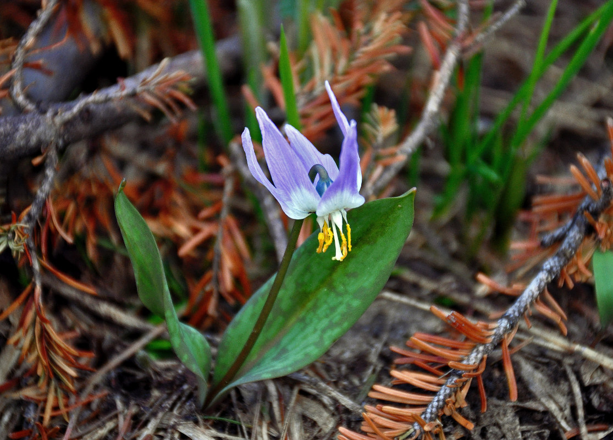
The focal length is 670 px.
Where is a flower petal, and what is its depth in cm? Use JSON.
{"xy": [286, 170], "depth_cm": 19.8}
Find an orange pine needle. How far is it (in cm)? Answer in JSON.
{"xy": [509, 370], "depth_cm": 23.1}
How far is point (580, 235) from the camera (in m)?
0.250
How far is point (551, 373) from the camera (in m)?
0.254
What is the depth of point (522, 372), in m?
0.254
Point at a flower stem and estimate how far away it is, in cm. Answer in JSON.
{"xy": [261, 316], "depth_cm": 21.8}
